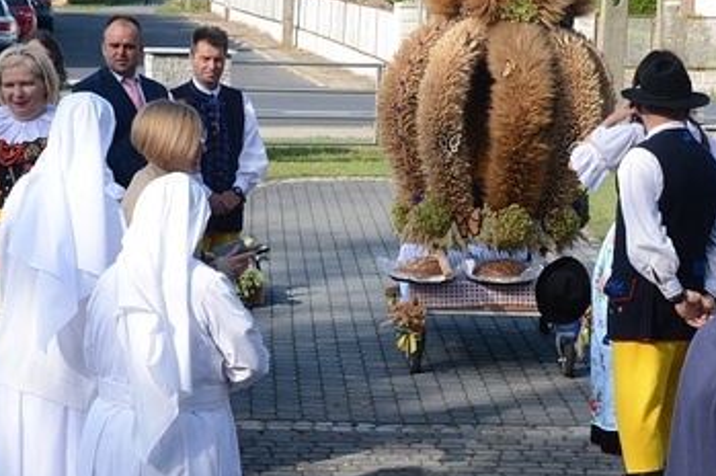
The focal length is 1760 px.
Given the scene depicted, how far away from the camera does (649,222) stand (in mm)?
6892

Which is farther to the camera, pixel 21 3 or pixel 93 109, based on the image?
pixel 21 3

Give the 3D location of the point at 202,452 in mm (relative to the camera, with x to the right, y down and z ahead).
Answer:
(-467, 642, 5249)

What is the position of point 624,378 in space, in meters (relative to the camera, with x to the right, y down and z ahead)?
(1.08, 0.57, 7.13)

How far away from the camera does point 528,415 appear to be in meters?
9.76

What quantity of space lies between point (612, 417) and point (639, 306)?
736 mm

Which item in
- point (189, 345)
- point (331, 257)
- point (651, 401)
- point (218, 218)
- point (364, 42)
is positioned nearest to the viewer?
point (189, 345)

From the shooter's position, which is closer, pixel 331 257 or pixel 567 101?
pixel 567 101

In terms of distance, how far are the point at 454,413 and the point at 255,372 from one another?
4.67 m

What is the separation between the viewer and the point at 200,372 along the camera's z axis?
5.23 meters

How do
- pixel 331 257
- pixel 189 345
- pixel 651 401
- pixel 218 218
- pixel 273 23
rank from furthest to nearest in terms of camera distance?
pixel 273 23
pixel 331 257
pixel 218 218
pixel 651 401
pixel 189 345

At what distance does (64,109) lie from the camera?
5682 millimetres

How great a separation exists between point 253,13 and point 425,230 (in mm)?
54015

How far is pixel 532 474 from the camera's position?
8541mm

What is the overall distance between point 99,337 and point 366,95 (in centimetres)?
2672

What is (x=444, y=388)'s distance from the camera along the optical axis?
409 inches

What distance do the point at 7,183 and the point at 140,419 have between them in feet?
8.96

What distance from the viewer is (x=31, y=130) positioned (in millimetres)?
7629

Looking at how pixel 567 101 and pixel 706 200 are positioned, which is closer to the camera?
pixel 706 200

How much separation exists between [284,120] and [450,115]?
50.3 feet

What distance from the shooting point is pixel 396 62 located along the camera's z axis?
422 inches

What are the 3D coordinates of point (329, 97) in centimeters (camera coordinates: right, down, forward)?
(-52, -253, 3174)

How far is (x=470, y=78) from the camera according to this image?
1038 centimetres
